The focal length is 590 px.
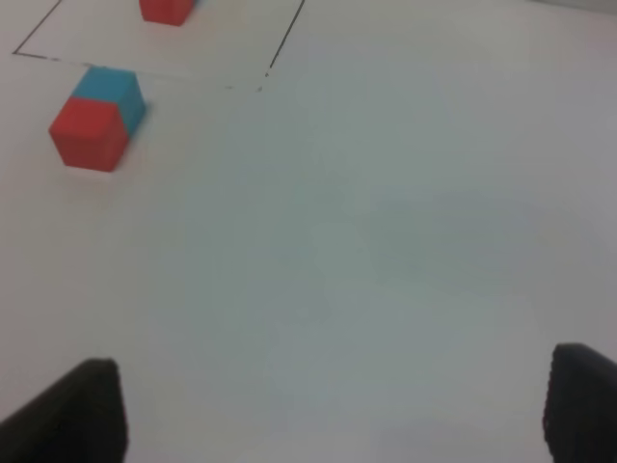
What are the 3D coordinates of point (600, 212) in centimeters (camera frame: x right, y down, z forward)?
(23.2, -1.6, 47.5)

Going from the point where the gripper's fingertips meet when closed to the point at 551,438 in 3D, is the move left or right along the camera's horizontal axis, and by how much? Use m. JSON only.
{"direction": "right", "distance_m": 0.046}

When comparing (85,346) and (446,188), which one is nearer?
(85,346)

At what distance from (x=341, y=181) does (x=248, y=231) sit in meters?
0.092

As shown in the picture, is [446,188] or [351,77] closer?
[446,188]

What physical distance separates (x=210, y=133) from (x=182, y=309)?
18.1 cm

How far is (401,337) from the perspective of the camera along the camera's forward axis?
0.400m

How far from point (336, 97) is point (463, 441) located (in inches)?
13.01

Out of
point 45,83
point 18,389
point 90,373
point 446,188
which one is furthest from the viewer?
point 45,83

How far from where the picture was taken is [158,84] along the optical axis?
56.4cm

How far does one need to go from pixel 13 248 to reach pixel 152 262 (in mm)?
104

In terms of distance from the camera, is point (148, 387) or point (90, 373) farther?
point (148, 387)

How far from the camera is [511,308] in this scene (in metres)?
0.417

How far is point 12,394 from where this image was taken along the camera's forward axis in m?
0.368

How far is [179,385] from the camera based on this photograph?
0.375 m

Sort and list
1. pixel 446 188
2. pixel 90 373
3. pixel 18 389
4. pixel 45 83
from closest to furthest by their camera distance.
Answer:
1. pixel 90 373
2. pixel 18 389
3. pixel 446 188
4. pixel 45 83

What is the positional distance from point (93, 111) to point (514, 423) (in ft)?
1.267

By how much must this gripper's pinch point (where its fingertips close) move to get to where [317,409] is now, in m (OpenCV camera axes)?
(0.002, 0.080, 0.247)

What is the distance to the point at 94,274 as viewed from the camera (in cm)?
42.6

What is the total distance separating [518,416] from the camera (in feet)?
1.207

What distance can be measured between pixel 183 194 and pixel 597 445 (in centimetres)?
41.1

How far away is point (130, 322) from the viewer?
1.319 feet

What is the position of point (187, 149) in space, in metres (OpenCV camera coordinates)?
(-0.107, -0.072, 0.509)

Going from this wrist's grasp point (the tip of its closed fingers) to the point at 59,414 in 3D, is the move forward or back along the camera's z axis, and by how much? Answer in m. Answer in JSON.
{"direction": "back", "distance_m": 0.027}

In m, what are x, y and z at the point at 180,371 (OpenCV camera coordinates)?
(-0.084, 0.090, 0.380)

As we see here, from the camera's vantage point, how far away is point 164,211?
1.523ft

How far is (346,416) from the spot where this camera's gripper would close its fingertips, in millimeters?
259
